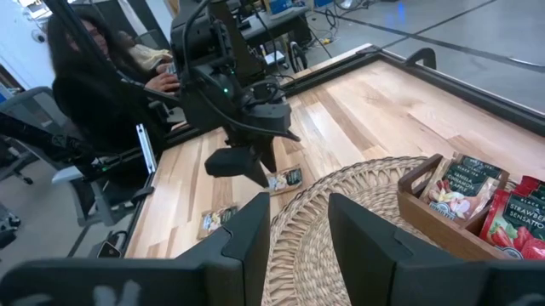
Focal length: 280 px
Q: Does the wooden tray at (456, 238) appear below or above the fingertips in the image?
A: The wooden tray at (456, 238) appears below the fingertips in the image.
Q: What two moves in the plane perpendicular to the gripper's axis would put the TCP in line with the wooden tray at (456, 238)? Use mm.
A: Go 180 mm to the right and 125 mm down.
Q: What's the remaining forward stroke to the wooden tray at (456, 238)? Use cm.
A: Around 14.0 cm to go.
